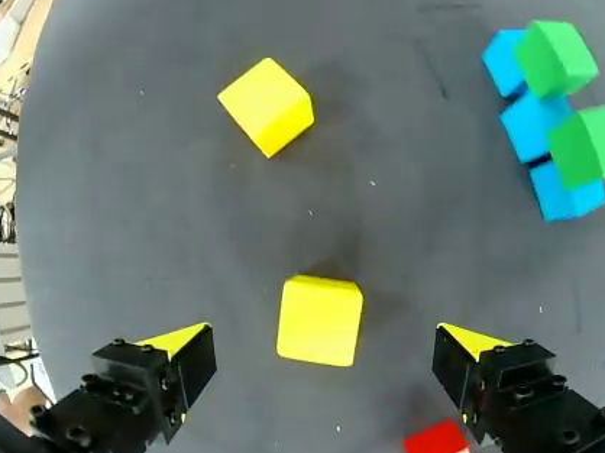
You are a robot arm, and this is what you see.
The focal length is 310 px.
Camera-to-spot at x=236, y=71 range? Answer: Approx. 0.155 m.
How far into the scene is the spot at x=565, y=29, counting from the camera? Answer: Approx. 0.078 m.
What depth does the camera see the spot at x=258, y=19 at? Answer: Approx. 0.157 m.
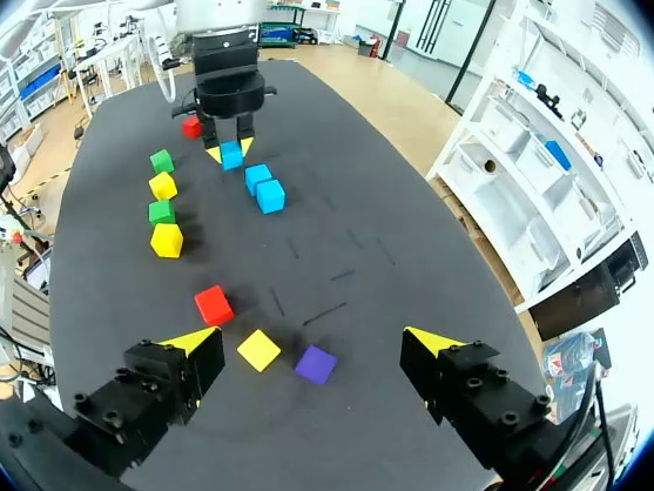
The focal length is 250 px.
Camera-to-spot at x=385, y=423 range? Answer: Approx. 0.218 m.
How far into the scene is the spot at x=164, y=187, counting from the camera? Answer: Approx. 0.287 m.
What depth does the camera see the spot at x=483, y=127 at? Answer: Approx. 1.102 m.
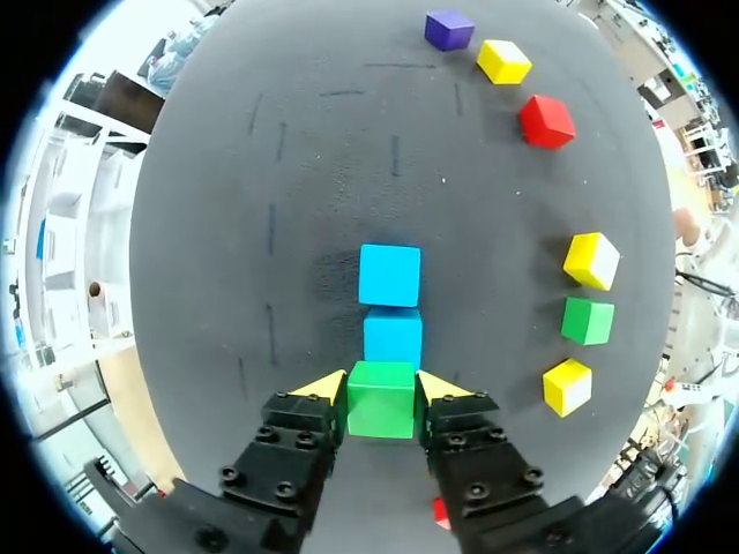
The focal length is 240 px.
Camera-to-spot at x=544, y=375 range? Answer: Approx. 0.147 m.
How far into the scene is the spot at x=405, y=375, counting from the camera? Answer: Approx. 0.109 m.
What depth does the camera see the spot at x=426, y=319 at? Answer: Approx. 0.151 m.
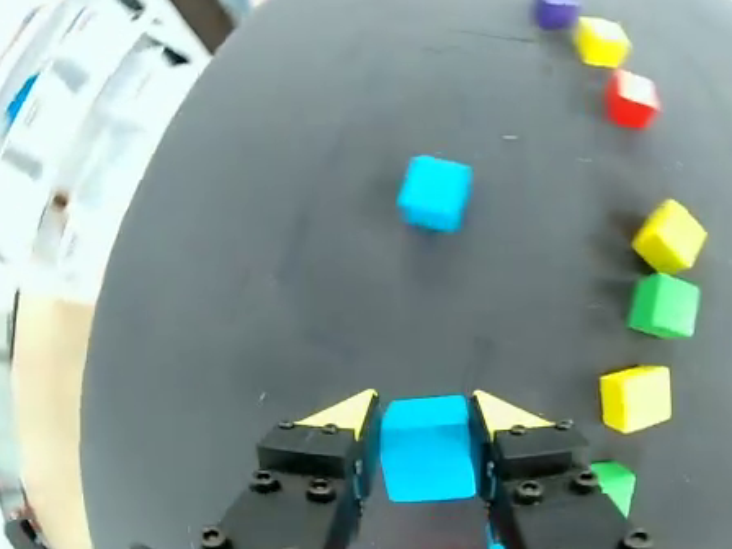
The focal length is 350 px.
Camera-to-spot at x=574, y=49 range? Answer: Approx. 0.202 m.
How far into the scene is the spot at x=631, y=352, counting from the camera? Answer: Approx. 0.153 m.
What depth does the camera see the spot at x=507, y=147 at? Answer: Approx. 0.199 m.
